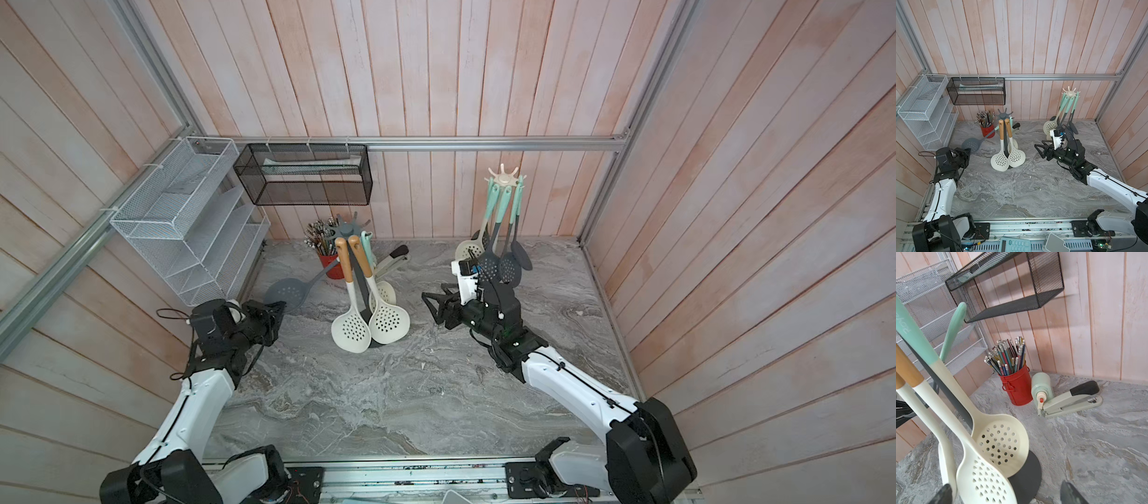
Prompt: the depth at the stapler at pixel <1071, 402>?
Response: 43.9 cm

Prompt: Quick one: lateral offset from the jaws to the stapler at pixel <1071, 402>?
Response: right by 16.2 cm

